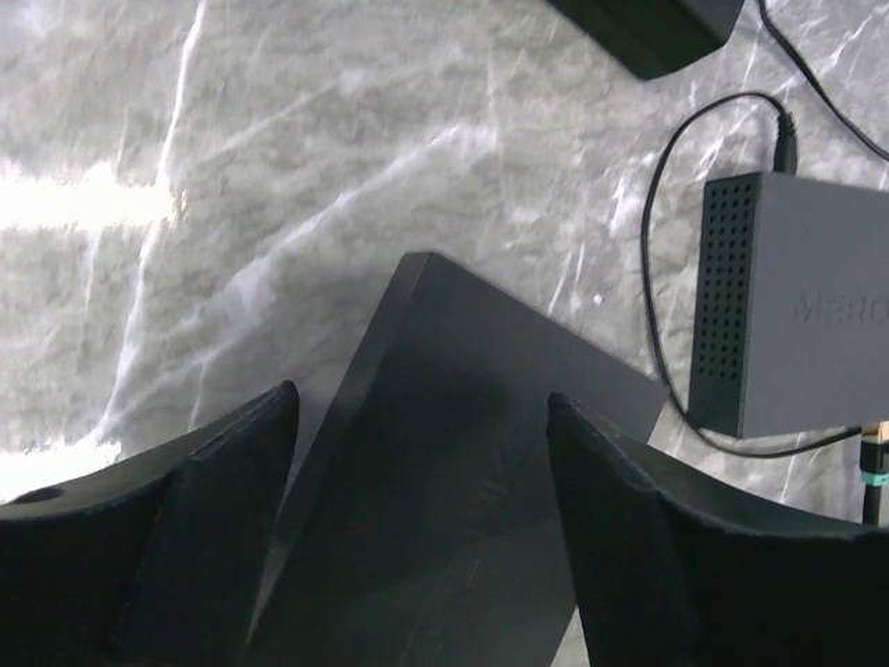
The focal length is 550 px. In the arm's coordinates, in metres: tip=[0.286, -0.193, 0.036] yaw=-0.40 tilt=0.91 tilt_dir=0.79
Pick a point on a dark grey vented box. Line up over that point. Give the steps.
Dark grey vented box: pixel (792, 313)
Spot straight below the gripper: (420, 401)
Offset right in the image ≈ 0.153 m
Offset up in the image ≈ 0.024 m
Image right, in the arm's axes = (cos(yaw), sin(yaw)) = (cos(-0.40), sin(-0.40)) = (0.921, -0.389)
Image up, in the arm's axes = (-sin(yaw), cos(yaw)) = (0.389, 0.921)
Move = offset right × image right + offset up × image up = 0.153 × (0.921, -0.389) + 0.024 × (0.389, 0.921) = (0.150, -0.037) m
Target = tip + move = (0.286, -0.193) + (0.150, -0.037) = (0.436, -0.230) m
Length of the move = √(0.150² + (-0.037)²) = 0.154 m
Lined up before the move (within 0.02 m)? 0.154 ≥ 0.02, so no
